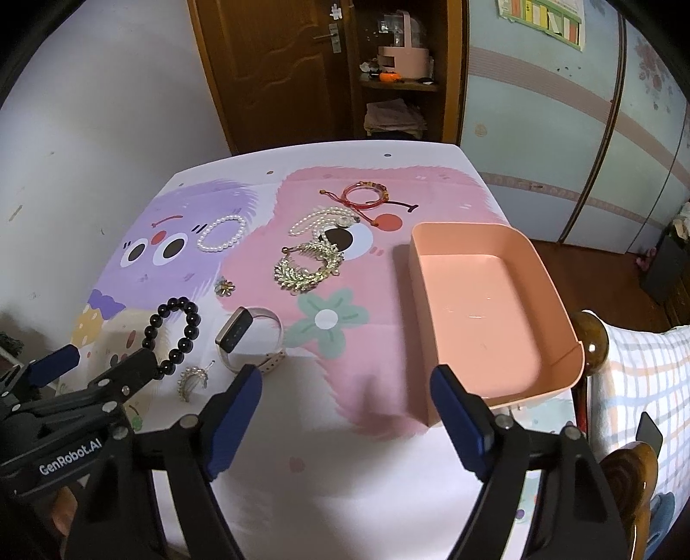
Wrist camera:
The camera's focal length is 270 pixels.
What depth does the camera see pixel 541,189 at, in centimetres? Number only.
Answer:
90.2
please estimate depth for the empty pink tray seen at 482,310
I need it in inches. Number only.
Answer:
9.0
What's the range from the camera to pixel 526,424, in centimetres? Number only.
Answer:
16.2
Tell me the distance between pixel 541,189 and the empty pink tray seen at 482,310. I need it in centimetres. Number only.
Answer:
115.1
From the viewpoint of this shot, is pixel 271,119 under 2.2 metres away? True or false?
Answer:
True.
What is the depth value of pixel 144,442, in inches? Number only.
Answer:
2.2
